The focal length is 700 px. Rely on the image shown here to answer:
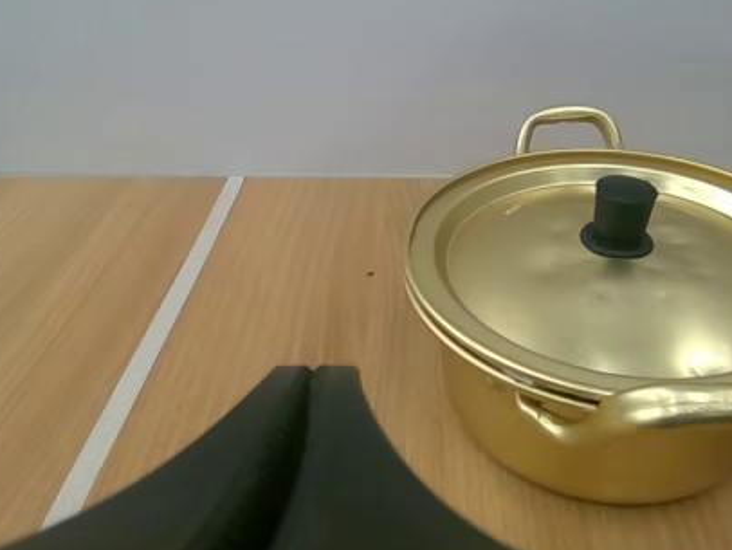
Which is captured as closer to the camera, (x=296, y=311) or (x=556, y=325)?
(x=556, y=325)

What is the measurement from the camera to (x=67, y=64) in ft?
1.519

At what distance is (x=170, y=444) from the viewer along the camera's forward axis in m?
0.298

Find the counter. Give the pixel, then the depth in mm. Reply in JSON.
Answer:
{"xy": [18, 312], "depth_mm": 378}

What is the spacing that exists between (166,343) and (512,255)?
17.9cm

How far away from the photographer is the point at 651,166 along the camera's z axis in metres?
0.326

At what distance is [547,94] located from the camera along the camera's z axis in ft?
1.460

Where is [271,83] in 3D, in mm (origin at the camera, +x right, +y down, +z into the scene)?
(-62, -127, 457)

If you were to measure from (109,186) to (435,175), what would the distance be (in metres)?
0.230

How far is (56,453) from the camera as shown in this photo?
298mm

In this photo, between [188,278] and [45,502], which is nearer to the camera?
[45,502]

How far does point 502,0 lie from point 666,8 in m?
0.098

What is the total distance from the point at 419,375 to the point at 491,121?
0.685 feet

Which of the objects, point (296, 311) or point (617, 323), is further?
point (296, 311)

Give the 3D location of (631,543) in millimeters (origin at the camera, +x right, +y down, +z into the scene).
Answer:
(94, 95, 251)

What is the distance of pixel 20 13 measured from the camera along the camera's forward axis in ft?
1.454

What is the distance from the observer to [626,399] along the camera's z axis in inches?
7.95

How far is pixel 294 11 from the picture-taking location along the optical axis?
426 mm
